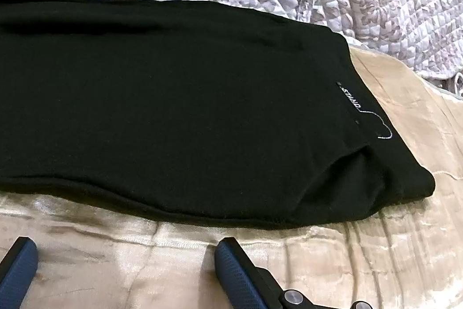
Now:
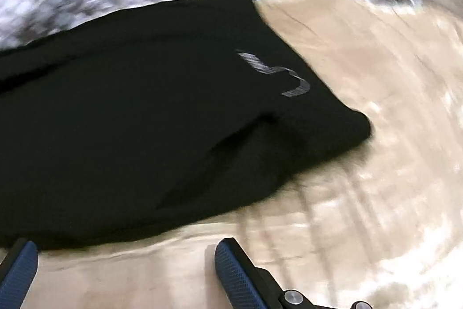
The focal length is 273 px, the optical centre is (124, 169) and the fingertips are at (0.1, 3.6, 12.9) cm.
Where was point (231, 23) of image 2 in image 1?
[328, 55]
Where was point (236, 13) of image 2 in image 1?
[333, 48]
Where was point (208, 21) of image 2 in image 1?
[308, 45]
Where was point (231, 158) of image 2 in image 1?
[338, 176]
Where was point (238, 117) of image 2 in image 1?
[347, 140]
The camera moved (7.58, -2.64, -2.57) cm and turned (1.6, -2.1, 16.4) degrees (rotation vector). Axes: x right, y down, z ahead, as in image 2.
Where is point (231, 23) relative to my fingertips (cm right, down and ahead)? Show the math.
Same point in image 1: (328, 55)
Lens distortion: too large to triangulate
Estimated depth ≈ 22.7 cm
Right of the camera ≈ 10.7 cm
Down from the camera ≈ -14.6 cm
From the fingertips = (right, down, depth) - fingertips = (10.7, -14.6, 22.7) - (0.1, 3.6, 12.9) = (10.6, -18.2, 9.8) cm
Between the fingers? no
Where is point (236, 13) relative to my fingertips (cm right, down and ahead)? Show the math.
Same point in image 1: (333, 48)
Lens distortion: too large to triangulate
Estimated depth ≈ 23.3 cm
Right of the camera ≈ 11.8 cm
Down from the camera ≈ -16.4 cm
From the fingertips = (right, down, depth) - fingertips = (11.8, -16.4, 23.3) - (0.1, 3.6, 12.9) = (11.7, -20.0, 10.4) cm
Between the fingers? no
